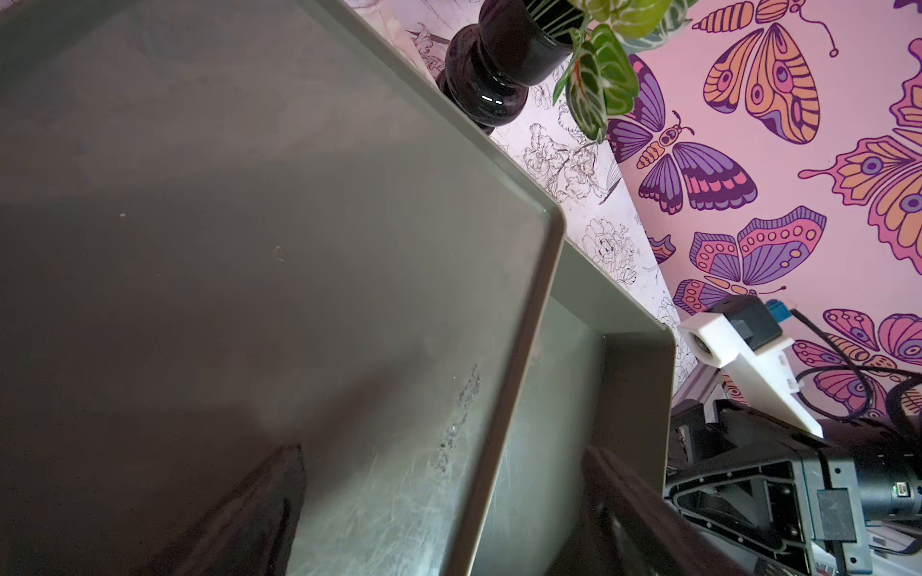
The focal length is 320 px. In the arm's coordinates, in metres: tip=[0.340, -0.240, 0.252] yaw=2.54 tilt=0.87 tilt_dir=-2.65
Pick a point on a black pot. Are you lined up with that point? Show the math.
Black pot: at (501, 56)
Spot straight below the gripper: (405, 445)
Error right in the picture ≈ 0.110 m
Error up in the picture ≈ 0.296 m
Picture right, in the arm's axes = (cos(yaw), sin(yaw)) = (cos(2.54), sin(2.54)) = (-0.824, 0.566)
Picture up, in the arm's axes = (-sin(yaw), cos(yaw)) = (-0.566, -0.824)
Move = error right × picture right + error up × picture up = 0.110 × (-0.824, 0.566) + 0.296 × (-0.566, -0.824) = (-0.258, -0.182) m
Goal = tip + move = (0.340, -0.240) + (-0.258, -0.182) = (0.082, -0.422) m
Distance to move = √((-0.258)² + (-0.182)²) = 0.316 m
Lined up (within 0.02 m)? 0.316 ≥ 0.02, so no
